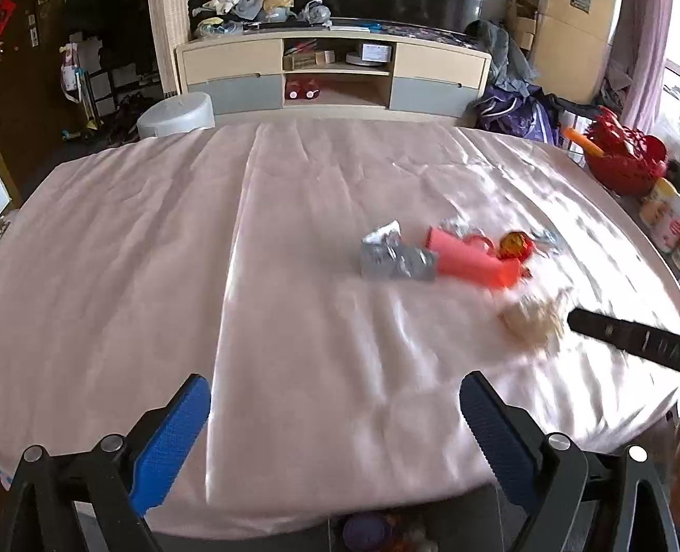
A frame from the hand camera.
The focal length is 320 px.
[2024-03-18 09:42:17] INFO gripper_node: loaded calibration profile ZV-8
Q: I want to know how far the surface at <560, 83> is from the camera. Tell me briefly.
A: 49.8 inches.
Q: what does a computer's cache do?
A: it keeps recently or often used data somewhere quick to reach so the computer doesn't have to fetch it from slower storage each time.
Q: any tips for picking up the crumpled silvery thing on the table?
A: grip it gently and close slowly, since it looks thin and could crush or slip.
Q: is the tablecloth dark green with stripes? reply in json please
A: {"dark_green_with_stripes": false, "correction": "the tablecloth is a plain, shiny pale pink"}
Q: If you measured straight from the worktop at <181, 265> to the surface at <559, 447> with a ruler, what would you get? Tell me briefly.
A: Estimated: 11.5 inches.
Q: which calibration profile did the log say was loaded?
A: the log says calibration profile ZV-8 was loaded.
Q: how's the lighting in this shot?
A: daylight seems to come from the right, leaving bright glare on the shiny cloth while the far left corner stays dark.
